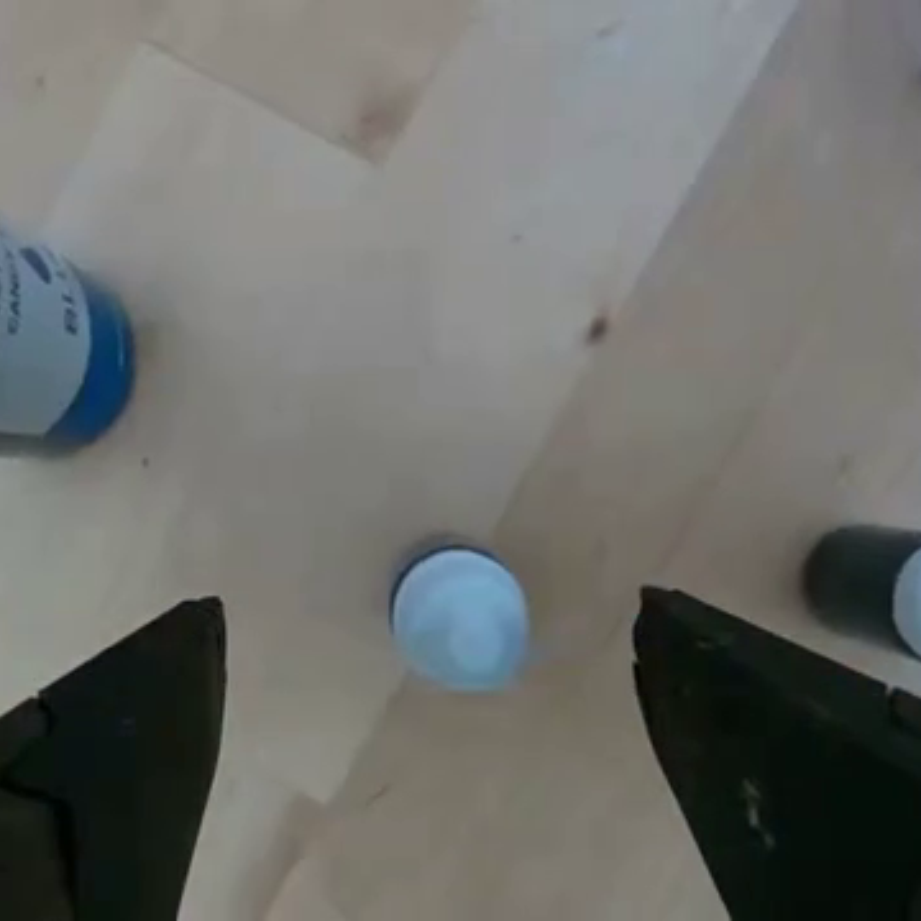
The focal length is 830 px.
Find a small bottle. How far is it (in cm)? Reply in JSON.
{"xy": [456, 599], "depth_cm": 11.8}
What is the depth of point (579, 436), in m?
0.14
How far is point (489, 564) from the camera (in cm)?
12.3
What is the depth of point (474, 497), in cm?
14.0
